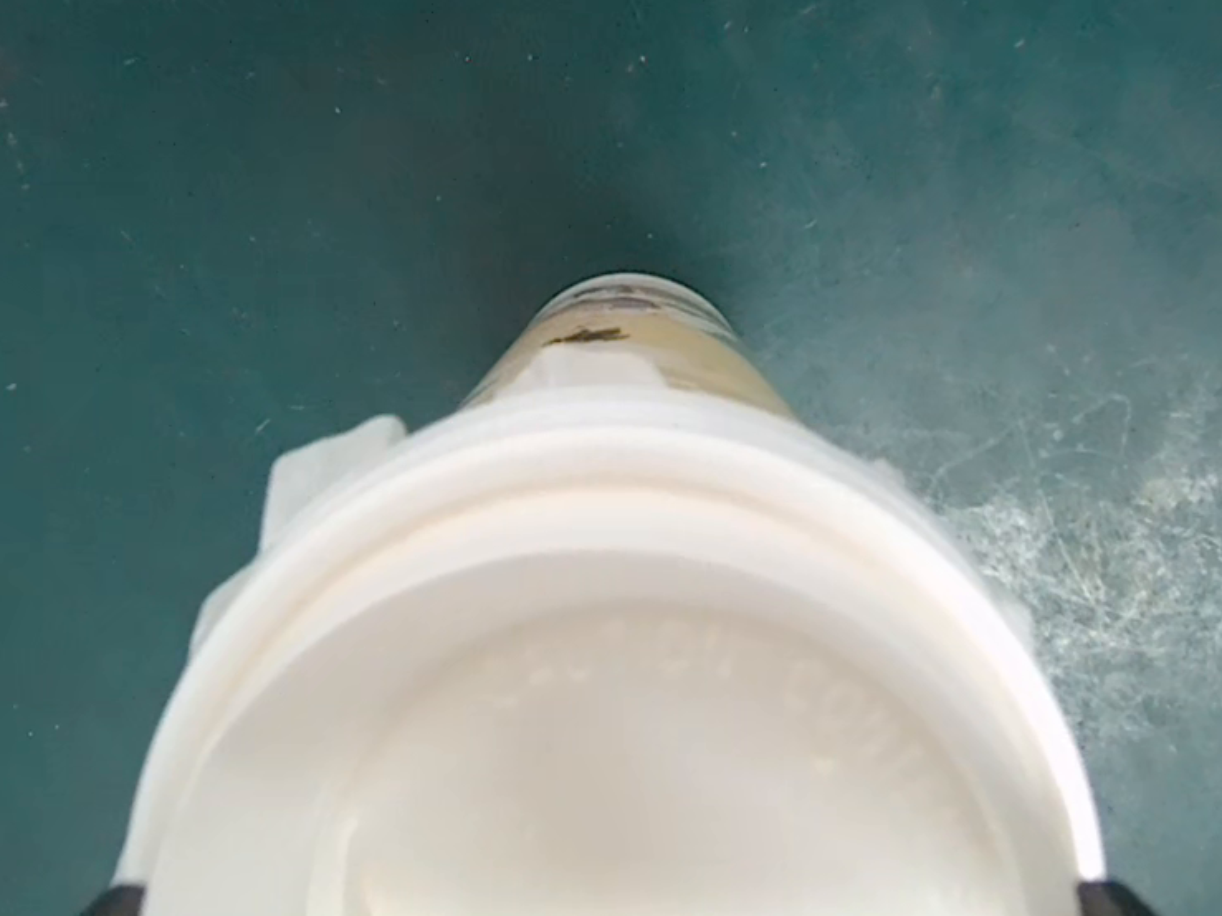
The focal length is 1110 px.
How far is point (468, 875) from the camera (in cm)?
9.1
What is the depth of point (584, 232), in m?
0.257
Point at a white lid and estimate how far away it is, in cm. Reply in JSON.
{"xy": [619, 820], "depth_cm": 9.0}
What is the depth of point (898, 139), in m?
0.250
